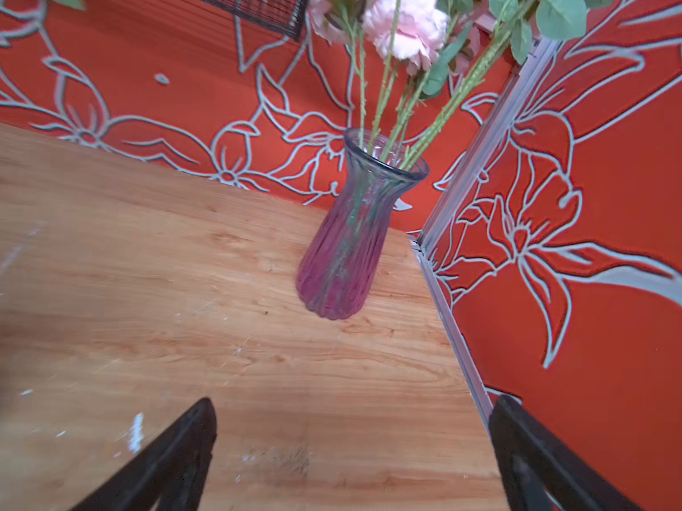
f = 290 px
[INFO] alignment offset from the tool axis to the pink flower located at (419, 41): 63mm right; 126mm up
[INFO] gripper advance to level with the purple vase located at (336, 268): 248mm
[INFO] end effector lateral offset to the purple vase located at (336, 268): 18mm left
